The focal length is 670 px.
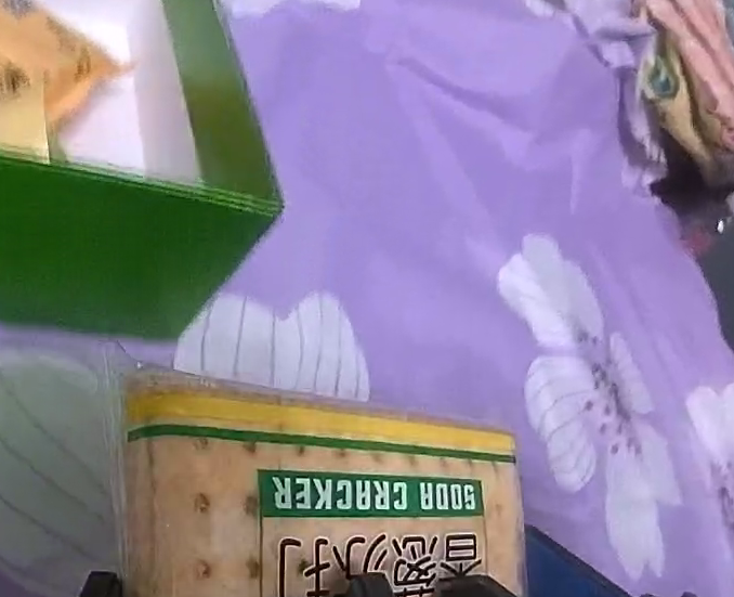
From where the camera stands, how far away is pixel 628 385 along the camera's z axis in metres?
0.488

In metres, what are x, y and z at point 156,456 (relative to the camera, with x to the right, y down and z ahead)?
(-0.034, 0.026, 0.103)

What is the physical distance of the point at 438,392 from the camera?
0.296 metres

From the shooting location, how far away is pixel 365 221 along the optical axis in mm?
332

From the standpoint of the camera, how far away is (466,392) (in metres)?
0.310

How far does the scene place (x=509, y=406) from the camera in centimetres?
32.9

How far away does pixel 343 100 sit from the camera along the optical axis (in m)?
0.399

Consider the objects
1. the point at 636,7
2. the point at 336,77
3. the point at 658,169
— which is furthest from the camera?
the point at 658,169

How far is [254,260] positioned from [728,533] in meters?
0.518

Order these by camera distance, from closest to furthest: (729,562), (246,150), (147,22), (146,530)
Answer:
(146,530) < (246,150) < (147,22) < (729,562)

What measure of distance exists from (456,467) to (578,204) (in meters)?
0.530

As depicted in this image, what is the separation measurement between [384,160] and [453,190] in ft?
0.181

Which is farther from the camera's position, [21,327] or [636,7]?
[636,7]

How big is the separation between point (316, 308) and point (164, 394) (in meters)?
0.162

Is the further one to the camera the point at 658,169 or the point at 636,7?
the point at 658,169

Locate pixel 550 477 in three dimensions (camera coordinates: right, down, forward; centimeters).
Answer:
(9.6, 8.7, 32.4)

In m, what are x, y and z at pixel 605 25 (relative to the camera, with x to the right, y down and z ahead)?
(0.238, -0.269, 0.583)

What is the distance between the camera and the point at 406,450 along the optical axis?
0.447 ft

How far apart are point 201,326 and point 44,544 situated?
3.89 inches

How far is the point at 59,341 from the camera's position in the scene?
0.189 m

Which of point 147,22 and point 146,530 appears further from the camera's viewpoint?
point 147,22

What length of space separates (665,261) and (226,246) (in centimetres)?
61.7

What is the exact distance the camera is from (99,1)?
0.291m
